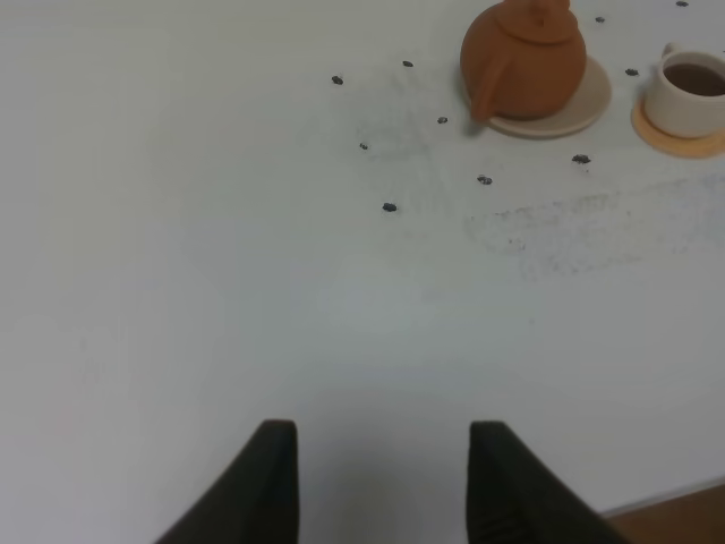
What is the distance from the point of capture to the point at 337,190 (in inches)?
18.72

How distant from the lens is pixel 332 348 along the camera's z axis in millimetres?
401

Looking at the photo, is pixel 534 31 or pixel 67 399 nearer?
pixel 67 399

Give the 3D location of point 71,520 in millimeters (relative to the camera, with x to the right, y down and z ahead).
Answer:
(-146, 120, 342)

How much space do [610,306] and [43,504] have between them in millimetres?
329

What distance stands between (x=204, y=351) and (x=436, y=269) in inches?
5.94

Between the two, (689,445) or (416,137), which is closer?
(689,445)

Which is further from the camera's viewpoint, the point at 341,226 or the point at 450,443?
the point at 341,226

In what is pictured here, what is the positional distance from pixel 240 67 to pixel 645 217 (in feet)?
1.073

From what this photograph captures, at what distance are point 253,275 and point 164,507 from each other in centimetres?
14.8

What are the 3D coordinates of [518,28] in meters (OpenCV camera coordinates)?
(0.101, -0.167, 0.466)

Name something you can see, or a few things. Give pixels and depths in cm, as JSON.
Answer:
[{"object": "teapot", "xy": [523, 62], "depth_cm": 46.8}]

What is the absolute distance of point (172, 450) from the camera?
0.365 meters

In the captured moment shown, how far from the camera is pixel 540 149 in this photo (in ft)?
1.624

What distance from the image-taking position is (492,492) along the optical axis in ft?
0.336

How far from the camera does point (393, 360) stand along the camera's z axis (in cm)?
39.5

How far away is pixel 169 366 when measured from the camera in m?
0.395

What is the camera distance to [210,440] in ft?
1.206
